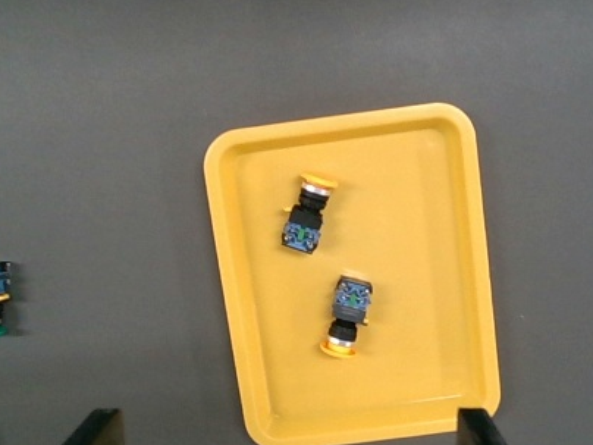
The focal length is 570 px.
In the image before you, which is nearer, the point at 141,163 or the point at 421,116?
the point at 421,116

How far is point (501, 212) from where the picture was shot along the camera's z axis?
0.58m

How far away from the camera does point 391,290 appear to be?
1.939 feet

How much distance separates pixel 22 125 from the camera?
1.951ft

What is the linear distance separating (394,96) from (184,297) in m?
0.30

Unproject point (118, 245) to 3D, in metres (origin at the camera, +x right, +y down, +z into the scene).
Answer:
(-0.187, 0.025, 0.605)

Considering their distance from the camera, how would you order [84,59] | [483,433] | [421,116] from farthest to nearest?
[84,59]
[421,116]
[483,433]

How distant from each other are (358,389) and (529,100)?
348mm

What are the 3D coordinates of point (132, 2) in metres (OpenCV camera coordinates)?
(-0.163, -0.220, 0.573)

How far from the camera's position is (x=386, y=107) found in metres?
0.57

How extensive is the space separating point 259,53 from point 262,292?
245 mm

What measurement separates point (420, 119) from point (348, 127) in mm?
69

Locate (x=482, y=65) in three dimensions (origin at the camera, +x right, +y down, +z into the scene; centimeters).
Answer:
(18.5, -15.7, 56.0)

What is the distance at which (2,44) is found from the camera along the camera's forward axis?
1.921 ft

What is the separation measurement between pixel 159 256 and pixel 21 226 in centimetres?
15.0

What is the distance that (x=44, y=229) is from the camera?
60.7 cm

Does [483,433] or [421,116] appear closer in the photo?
[483,433]

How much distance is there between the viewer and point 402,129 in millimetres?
564

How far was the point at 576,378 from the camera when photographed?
0.59 m

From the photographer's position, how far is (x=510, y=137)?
56.7 centimetres

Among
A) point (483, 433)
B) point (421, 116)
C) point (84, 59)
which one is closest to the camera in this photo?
point (483, 433)

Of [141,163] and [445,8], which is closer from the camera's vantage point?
[445,8]

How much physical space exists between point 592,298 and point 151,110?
19.57 inches
